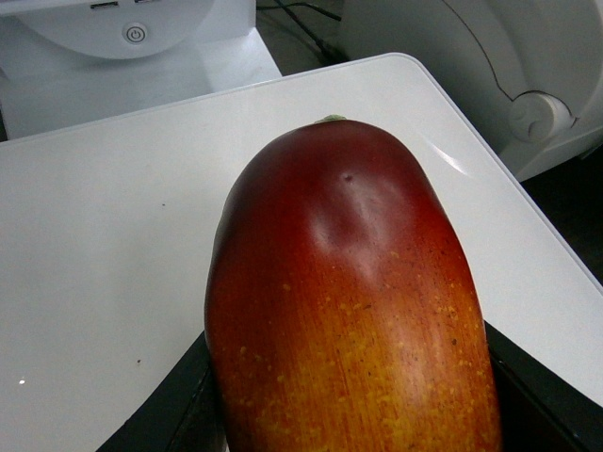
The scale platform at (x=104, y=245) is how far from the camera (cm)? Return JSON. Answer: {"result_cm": 19}
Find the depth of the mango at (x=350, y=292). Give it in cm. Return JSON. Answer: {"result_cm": 7}
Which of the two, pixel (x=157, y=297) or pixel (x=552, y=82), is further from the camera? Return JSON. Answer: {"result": "pixel (x=552, y=82)"}
